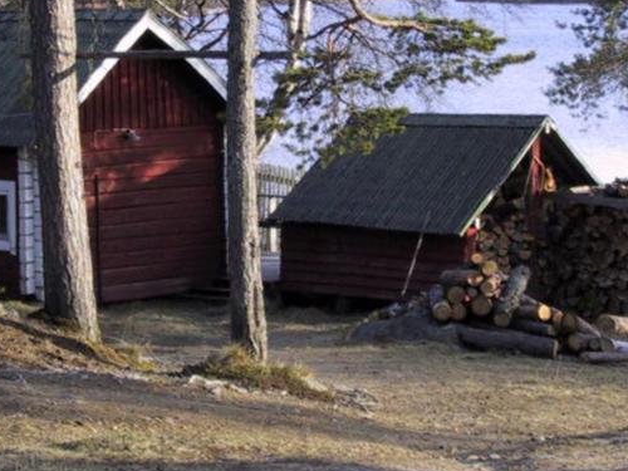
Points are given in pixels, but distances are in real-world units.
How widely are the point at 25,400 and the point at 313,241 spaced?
13.9 meters

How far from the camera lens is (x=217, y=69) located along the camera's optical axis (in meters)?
26.9

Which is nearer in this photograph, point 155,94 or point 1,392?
point 1,392

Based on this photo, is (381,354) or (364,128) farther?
(381,354)

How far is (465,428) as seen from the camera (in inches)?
584

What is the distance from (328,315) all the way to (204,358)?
705cm

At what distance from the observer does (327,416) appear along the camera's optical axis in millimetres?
14049

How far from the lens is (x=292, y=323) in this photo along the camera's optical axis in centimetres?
2496

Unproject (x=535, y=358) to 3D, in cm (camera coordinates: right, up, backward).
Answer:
(321, -178, -2125)

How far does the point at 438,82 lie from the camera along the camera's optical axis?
1706 centimetres

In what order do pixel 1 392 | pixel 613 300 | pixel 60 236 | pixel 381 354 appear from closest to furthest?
1. pixel 1 392
2. pixel 60 236
3. pixel 381 354
4. pixel 613 300

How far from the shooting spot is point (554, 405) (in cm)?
1675

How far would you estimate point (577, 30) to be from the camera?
28.3 meters

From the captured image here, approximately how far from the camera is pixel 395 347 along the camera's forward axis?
71.0 ft

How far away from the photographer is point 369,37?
17.3 meters

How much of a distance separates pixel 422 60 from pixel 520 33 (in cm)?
4476

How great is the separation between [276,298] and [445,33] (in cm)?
1102

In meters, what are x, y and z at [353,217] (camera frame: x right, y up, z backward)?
(0.68, 0.31, -25.14)

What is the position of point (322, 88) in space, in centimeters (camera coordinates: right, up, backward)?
(10, 174, -1709)

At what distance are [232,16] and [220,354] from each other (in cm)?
387

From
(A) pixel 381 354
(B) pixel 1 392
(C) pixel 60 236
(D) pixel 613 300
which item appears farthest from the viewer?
(D) pixel 613 300

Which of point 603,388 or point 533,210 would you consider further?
point 533,210

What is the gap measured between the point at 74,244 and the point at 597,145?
157 feet
